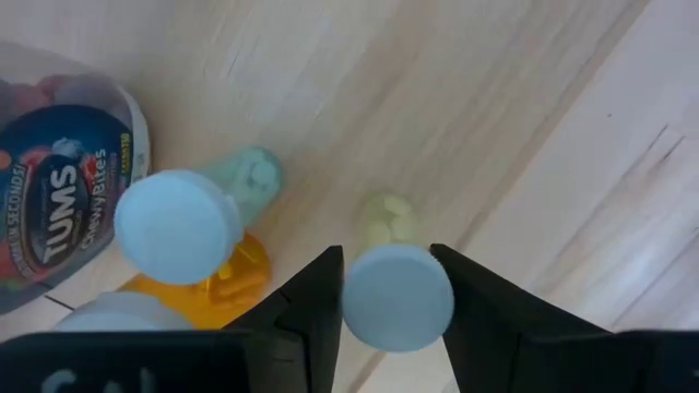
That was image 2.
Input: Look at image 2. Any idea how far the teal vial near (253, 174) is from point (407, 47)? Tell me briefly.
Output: Straight line: 6.9 centimetres.
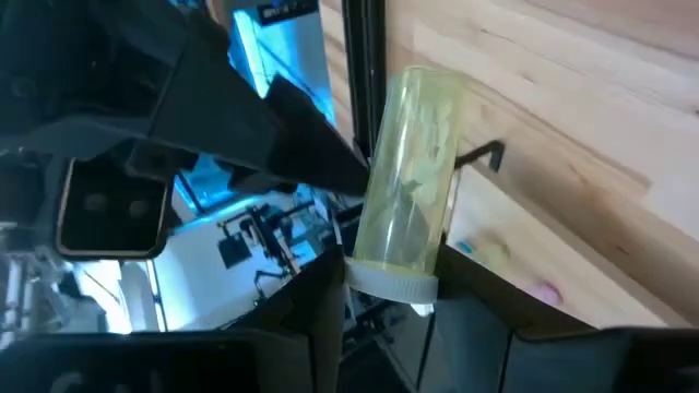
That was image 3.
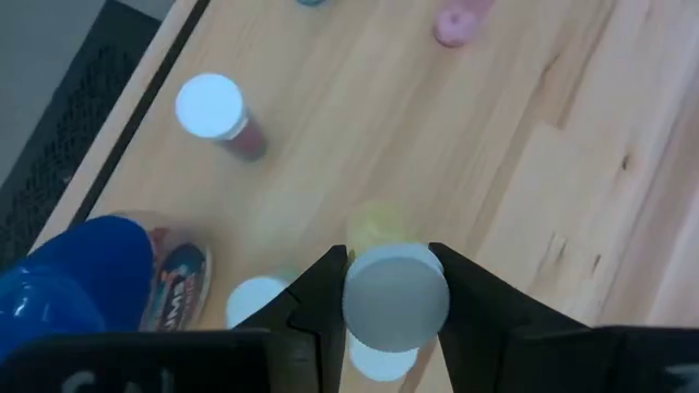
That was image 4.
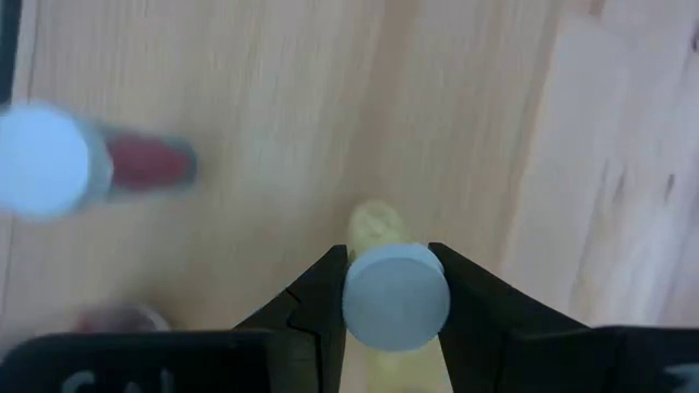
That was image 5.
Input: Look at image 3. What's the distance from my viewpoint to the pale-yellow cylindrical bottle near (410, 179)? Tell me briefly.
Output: Somewhere near 9.5 centimetres.
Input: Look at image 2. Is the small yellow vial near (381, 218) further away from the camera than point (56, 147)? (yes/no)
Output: yes
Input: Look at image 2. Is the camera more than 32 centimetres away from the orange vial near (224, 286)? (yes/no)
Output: no
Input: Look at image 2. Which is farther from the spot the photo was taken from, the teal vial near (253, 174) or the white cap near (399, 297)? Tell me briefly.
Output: The teal vial is the farther one.
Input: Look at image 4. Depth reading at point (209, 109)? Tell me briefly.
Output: The depth is 13.7 centimetres.
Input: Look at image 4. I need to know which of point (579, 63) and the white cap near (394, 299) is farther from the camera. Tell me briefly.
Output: Point (579, 63) is the more distant one.
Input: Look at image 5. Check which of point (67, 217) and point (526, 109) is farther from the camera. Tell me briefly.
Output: Point (526, 109), it's more distant.
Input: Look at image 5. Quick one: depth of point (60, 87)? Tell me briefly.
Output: Point (60, 87) sits about 13.4 centimetres away.
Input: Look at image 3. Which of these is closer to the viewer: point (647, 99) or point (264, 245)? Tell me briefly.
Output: I'd say point (647, 99).
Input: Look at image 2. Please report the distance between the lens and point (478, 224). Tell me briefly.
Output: About 18.6 centimetres.
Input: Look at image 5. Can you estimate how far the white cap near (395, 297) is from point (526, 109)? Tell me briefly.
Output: I'd say 14.7 centimetres.
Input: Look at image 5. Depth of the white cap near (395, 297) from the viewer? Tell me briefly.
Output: Depth: 8.1 centimetres.
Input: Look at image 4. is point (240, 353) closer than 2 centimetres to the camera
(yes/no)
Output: no
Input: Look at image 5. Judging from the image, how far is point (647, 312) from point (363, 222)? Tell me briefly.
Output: It's about 17.7 centimetres.
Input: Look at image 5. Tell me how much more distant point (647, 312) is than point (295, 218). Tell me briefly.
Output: About 5.4 centimetres.
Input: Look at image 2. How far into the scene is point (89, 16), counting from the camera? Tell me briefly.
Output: 12.1 centimetres, roughly.
